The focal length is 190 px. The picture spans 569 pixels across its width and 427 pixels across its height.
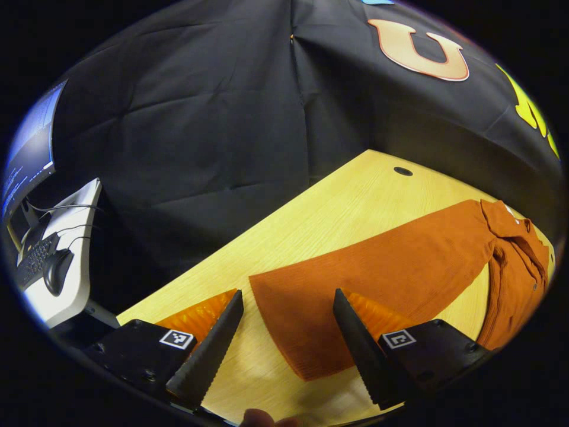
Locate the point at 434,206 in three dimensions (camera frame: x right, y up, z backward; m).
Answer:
(0.284, 0.017, -0.277)

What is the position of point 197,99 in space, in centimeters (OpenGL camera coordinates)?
(-26.3, 38.6, -42.7)

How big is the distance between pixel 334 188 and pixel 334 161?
381mm

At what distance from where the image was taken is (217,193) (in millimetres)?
592

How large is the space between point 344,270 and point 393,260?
0.203 ft

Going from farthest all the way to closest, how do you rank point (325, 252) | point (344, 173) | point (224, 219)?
point (224, 219) → point (344, 173) → point (325, 252)

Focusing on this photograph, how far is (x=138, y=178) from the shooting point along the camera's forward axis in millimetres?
473

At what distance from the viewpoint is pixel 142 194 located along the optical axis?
0.501 meters

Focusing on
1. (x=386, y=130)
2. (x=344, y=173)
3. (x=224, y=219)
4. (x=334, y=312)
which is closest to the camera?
(x=334, y=312)

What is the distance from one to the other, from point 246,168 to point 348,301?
0.547 meters

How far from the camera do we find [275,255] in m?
0.199

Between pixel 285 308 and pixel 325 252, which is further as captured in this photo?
pixel 325 252

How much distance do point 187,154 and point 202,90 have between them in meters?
0.236

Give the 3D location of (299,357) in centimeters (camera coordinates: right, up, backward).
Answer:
(1.0, -12.2, -10.3)

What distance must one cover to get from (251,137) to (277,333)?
0.568m

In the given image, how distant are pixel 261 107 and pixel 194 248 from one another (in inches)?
24.03

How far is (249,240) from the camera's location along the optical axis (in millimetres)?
220

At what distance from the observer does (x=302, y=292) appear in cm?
15.8

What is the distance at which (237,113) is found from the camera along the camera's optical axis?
0.488m

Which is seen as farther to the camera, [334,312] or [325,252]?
[325,252]

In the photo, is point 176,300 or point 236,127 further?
point 236,127

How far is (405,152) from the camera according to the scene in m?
0.490

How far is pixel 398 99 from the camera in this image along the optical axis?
1.236ft
